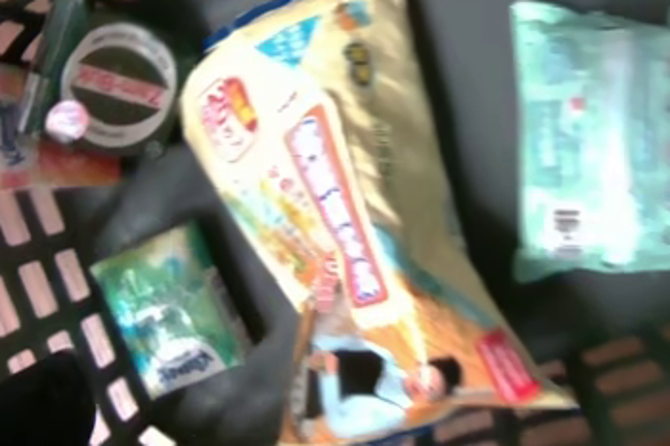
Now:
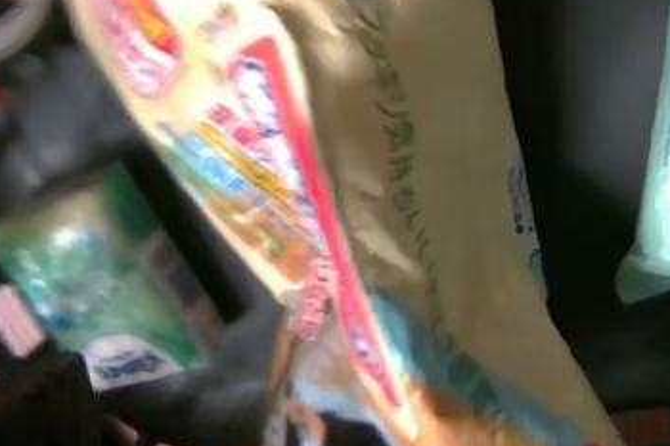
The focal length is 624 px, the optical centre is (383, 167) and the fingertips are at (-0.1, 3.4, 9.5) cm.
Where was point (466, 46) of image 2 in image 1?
[415, 119]
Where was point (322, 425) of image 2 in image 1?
[335, 360]
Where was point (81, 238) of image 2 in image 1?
[169, 259]
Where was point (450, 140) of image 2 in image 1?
[410, 164]
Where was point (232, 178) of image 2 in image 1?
[275, 216]
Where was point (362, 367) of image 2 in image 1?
[361, 310]
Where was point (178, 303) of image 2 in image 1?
[227, 315]
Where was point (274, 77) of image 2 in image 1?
[322, 123]
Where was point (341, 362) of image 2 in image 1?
[347, 321]
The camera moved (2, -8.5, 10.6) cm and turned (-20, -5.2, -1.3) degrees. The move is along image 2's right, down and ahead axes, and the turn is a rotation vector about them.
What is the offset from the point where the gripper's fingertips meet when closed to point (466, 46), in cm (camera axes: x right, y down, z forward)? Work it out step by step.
Match in image 1: (415, 119)
Lens distortion: small
Without the rotation = (415, 119) rotated by (20, 5.2, 1.3) degrees = (482, -116)
Shift in y = -116 − 46 = -162 px
Pixels from centre = -116 − 167 = -283 px
Depth = (focal length × move down − pixels from centre × move ahead) ÷ shift = (624 × (-8.5) − (-283) × 10.6) ÷ (-162) = (-5304 − (-2999.8)) ÷ (-162) = -2304.2 ÷ (-162) = 14.2 cm
Right of the camera = (x − centre x) × depth ÷ focal length = (466 − 383) × 14.2 ÷ 624 = 1.9 cm
Down from the camera = (y − centre y) × depth ÷ focal length = (46 − 167) × 14.2 ÷ 624 = -2.8 cm
From the fingertips = (right, down, depth) − fingertips = (1.9, -2.8, 14.2) − (-0.1, 3.4, 9.5) = (2.0, -6.2, 4.7) cm
Between the fingers? no
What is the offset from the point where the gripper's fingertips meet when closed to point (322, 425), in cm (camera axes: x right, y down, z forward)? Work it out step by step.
Match in image 1: (335, 360)
Lens distortion: small
Without the rotation = (335, 360) rotated by (20, 5.2, 1.3) degrees = (391, 136)
Shift in y = 136 − 425 = -289 px
Pixels from centre = 136 − 167 = -31 px
Depth = (focal length × move down − pixels from centre × move ahead) ÷ shift = (624 × (-8.5) − (-31) × 10.6) ÷ (-289) = (-5304 − (-328.6)) ÷ (-289) = -4975.4 ÷ (-289) = 17.2 cm
Right of the camera = (x − centre x) × depth ÷ focal length = (322 − 383) × 17.2 ÷ 624 = -1.7 cm
Down from the camera = (y − centre y) × depth ÷ focal length = (425 − 167) × 17.2 ÷ 624 = 7.1 cm
From the fingertips = (right, down, depth) − fingertips = (-1.7, 7.1, 17.2) − (-0.1, 3.4, 9.5) = (-1.6, 3.7, 7.7) cm
Between the fingers? no
